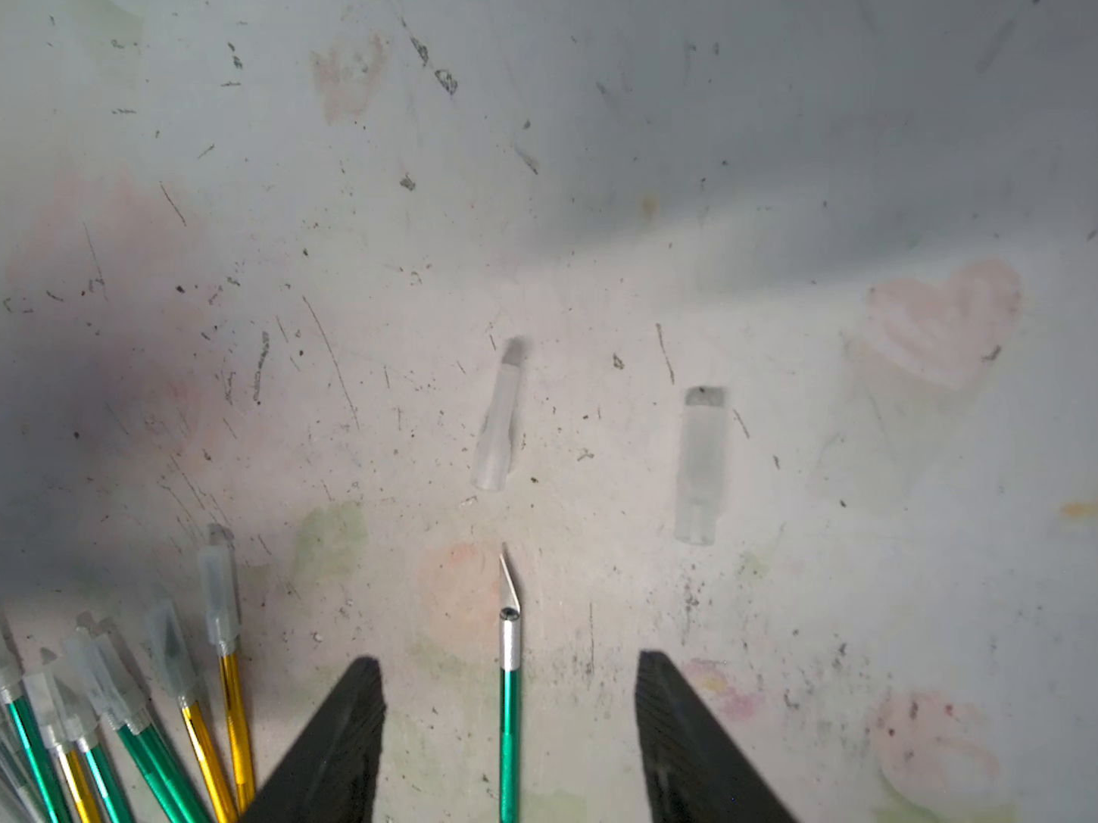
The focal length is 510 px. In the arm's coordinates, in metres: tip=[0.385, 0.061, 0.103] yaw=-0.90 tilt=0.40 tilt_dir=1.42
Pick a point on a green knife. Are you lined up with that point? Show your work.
Green knife: pixel (510, 700)
Where the gripper would land: (570, 490)
Offset right in the image ≈ -0.022 m
Offset up in the image ≈ -0.084 m
Image right, in the arm's axes = (cos(yaw), sin(yaw)) = (cos(-0.90), sin(-0.90)) = (0.622, -0.783)
Image up, in the arm's axes = (-sin(yaw), cos(yaw)) = (0.783, 0.622)
Move = offset right · image right + offset up · image up = -0.022 · (0.622, -0.783) + (-0.084) · (0.783, 0.622) = (-0.079, -0.035) m
Target = tip + move = (0.385, 0.061) + (-0.079, -0.035) = (0.306, 0.026) m
Length of the move = √((-0.079)² + (-0.035)²) = 0.086 m
Lined up (within 0.02 m)? 0.086 ≥ 0.02, so no
